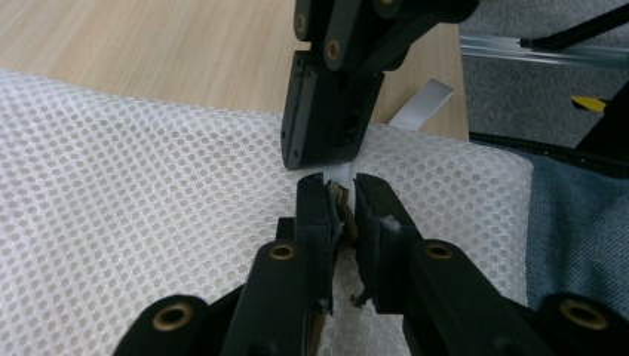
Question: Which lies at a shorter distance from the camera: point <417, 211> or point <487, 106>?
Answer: Point <417, 211>.

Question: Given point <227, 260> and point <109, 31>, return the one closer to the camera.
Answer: Point <227, 260>.

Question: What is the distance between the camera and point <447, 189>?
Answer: 117 mm.

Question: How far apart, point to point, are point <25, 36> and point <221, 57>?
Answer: 100 mm.

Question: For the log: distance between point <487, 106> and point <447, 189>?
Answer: 991 mm.

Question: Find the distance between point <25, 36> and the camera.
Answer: 159 mm.

